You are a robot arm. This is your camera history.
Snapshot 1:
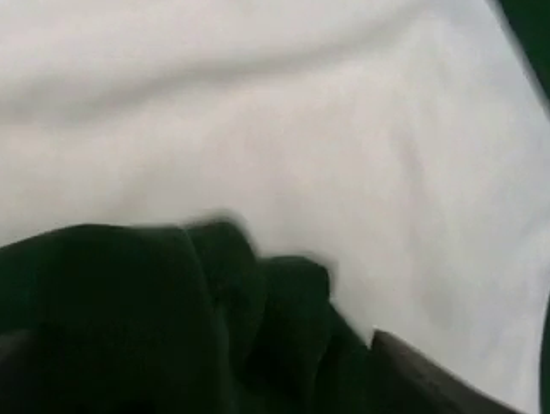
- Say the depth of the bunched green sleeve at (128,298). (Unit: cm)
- 18.2 cm
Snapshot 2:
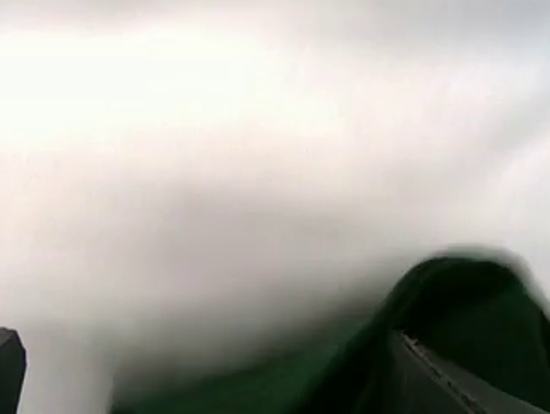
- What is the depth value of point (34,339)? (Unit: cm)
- 19.0 cm
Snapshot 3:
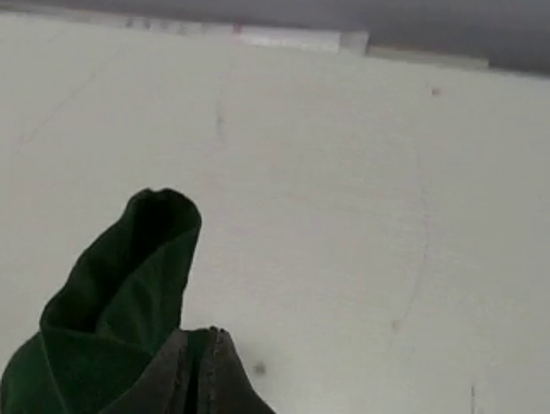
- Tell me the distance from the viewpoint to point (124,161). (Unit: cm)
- 40.7 cm
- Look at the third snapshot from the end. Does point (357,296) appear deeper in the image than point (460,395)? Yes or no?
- yes
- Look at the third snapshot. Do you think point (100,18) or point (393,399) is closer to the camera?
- point (393,399)
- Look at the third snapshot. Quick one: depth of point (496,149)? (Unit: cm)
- 40.2 cm
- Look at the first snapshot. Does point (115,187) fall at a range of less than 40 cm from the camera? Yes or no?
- yes
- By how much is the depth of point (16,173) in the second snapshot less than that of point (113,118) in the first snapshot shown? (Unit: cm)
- 3.8 cm
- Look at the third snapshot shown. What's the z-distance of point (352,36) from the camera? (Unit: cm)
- 46.4 cm
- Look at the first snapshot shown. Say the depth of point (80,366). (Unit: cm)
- 17.9 cm
